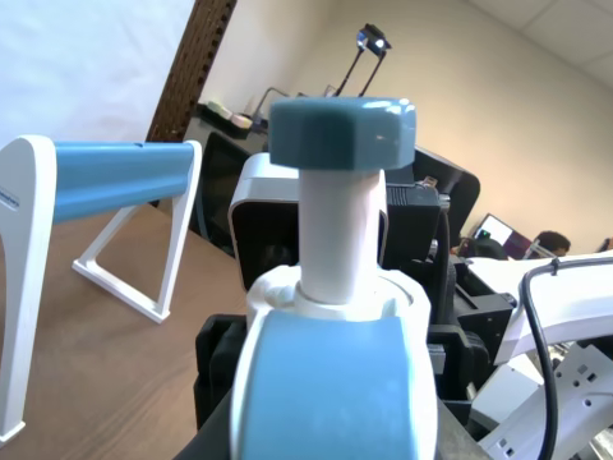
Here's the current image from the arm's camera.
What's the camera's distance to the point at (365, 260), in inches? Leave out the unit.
2.6

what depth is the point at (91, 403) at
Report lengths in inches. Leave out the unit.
18.9

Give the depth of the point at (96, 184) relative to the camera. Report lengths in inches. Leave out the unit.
16.3

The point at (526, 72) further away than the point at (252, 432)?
yes

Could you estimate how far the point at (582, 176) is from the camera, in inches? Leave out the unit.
168.3

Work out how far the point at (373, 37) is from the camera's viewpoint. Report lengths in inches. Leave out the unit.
148.5

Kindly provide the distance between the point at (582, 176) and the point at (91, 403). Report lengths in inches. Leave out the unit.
197.0

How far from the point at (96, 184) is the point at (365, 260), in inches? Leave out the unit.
16.3

